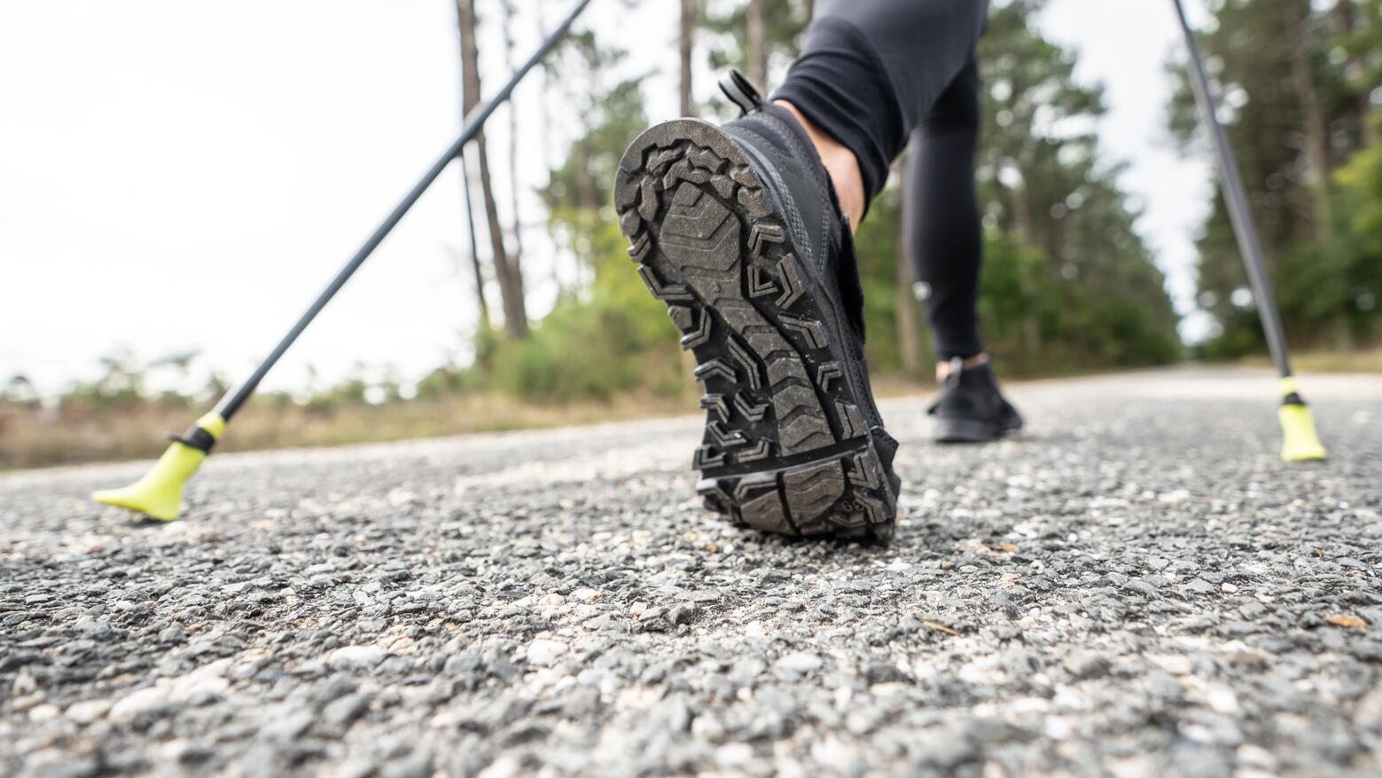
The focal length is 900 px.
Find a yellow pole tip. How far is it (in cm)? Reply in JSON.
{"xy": [158, 486], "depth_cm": 62.1}
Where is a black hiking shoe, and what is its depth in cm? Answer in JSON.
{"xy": [763, 319], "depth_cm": 44.6}
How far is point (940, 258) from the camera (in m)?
0.845
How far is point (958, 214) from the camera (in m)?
0.834
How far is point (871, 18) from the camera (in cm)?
51.1
